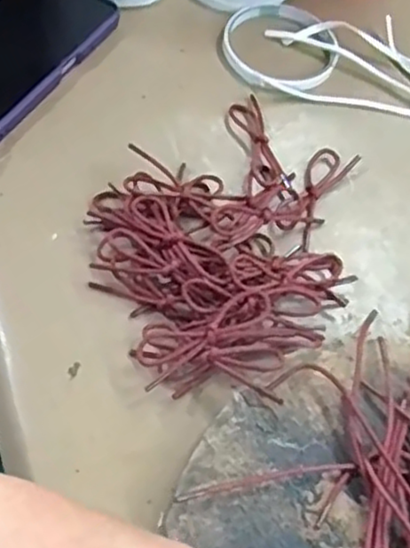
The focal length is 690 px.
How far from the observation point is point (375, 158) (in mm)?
455

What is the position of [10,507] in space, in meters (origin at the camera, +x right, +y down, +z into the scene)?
(-0.049, 0.059, 0.170)

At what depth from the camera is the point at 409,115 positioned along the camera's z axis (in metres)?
0.484

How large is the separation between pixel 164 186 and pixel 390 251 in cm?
14.0

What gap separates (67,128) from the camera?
42.8 centimetres

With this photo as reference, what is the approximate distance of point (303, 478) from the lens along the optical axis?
0.329 m

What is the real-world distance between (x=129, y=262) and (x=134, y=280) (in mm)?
12

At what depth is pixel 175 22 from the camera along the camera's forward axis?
494 millimetres

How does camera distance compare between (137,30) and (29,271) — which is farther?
(137,30)

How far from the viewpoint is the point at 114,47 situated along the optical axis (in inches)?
18.73

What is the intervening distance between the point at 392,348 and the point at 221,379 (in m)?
0.091

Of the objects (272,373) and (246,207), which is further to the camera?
(246,207)

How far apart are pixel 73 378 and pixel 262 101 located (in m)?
0.230

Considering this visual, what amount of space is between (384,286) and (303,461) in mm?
128

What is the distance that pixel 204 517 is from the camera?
31.2 centimetres

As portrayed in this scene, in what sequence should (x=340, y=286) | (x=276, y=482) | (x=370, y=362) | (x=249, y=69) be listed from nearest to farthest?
(x=276, y=482), (x=370, y=362), (x=340, y=286), (x=249, y=69)

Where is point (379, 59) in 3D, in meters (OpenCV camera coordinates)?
(0.120, -0.148, 0.496)

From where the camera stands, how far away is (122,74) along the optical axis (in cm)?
45.9

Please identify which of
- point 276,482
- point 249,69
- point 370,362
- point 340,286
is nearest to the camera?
point 276,482

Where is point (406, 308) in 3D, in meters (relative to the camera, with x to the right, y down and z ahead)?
(0.115, 0.020, 0.409)

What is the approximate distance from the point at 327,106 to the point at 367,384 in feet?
0.679

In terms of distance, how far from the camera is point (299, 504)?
323mm

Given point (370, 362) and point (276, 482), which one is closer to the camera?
point (276, 482)
